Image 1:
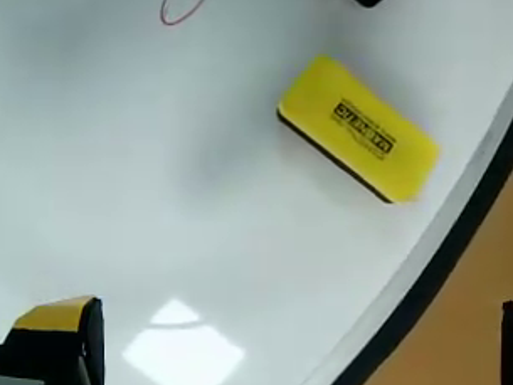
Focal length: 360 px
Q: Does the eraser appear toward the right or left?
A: right
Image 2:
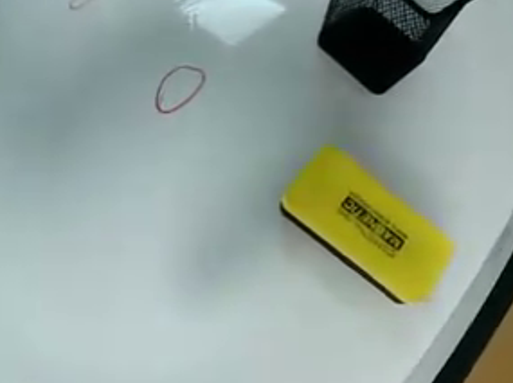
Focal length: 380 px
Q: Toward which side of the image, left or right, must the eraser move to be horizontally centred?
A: left
